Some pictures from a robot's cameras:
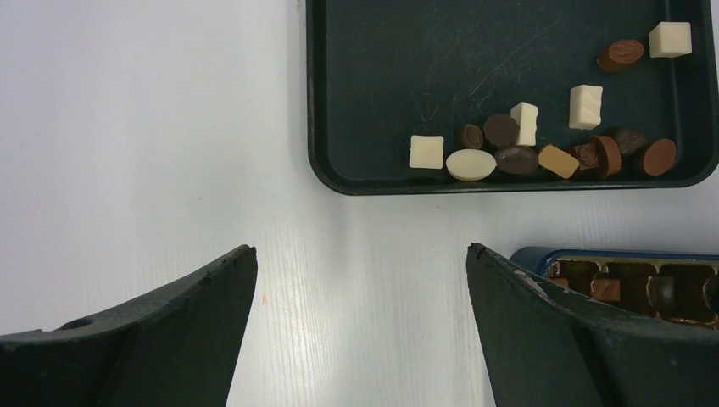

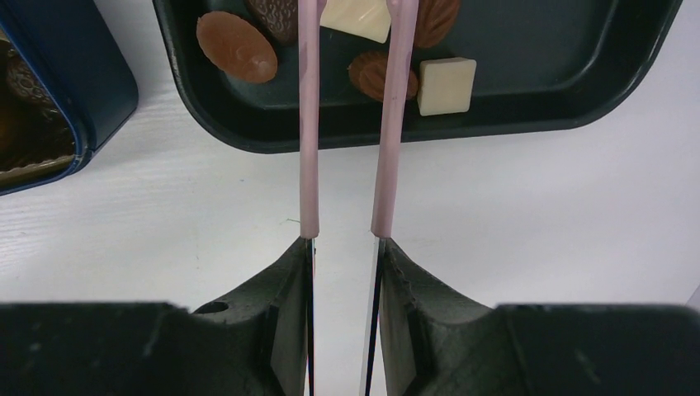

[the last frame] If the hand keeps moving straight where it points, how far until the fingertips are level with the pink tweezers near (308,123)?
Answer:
0.4 in.
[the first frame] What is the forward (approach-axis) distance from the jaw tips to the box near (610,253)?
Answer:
Estimated 2.3 in.
